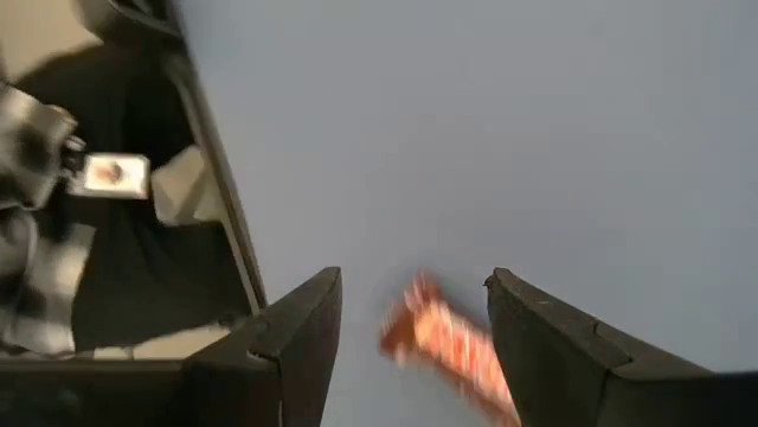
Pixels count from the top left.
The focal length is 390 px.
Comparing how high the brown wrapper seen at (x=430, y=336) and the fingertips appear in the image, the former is lower.
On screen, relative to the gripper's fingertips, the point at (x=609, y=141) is higher.
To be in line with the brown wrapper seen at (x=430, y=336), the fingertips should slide 0.5 in to the right.
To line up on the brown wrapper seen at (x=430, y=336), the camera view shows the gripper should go down.
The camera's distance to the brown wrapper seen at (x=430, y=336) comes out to 7.3 in.
